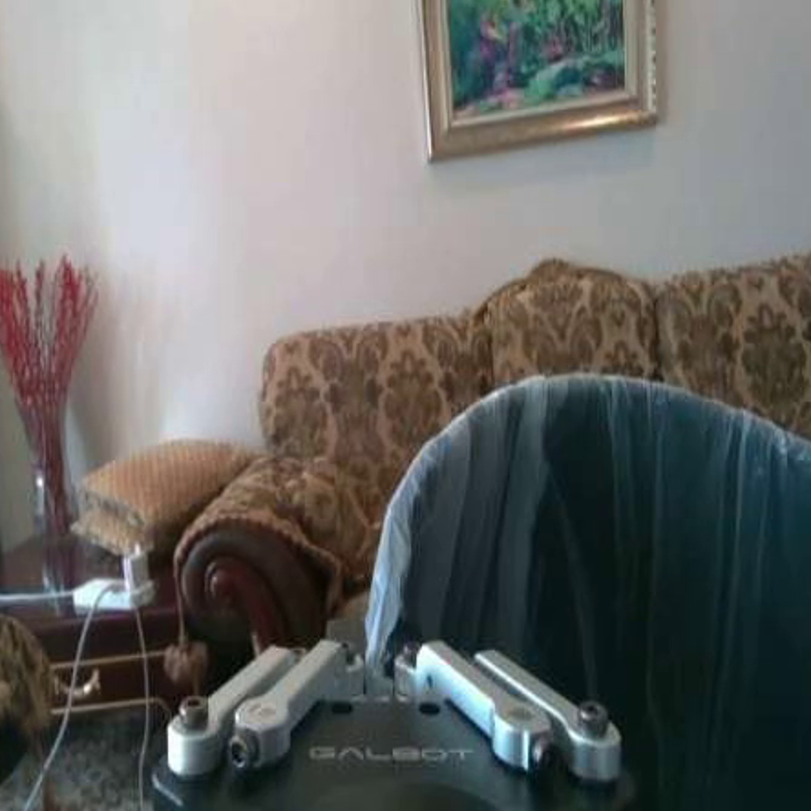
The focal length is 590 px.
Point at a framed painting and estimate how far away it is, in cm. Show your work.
Position in the image: (523, 66)
Opposite edges: (425, 76), (656, 60)
Size in pixels = √((656 − 425)² + (76 − 60)²) = 232 px
Actual size ≈ 79.0 cm
Depth = focal length × actual size / size in pixels = 590 × 79.0 / 232 = 200.9 cm
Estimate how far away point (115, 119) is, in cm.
214.7
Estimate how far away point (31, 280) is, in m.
2.217
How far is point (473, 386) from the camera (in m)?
1.772
